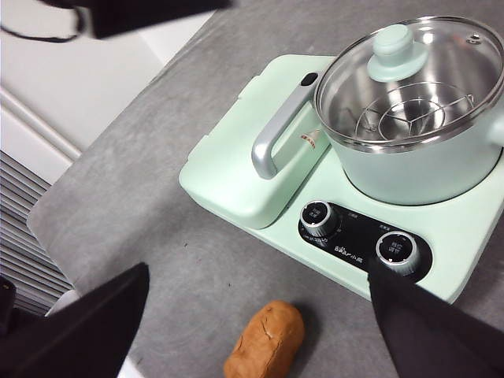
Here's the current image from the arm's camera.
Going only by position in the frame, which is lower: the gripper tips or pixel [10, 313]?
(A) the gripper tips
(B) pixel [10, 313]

B

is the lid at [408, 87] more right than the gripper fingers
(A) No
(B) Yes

B

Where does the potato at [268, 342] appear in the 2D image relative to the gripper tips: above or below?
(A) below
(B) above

A

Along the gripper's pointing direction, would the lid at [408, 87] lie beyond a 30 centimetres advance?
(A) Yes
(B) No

B

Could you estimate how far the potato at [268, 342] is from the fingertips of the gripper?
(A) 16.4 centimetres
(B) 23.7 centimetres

B

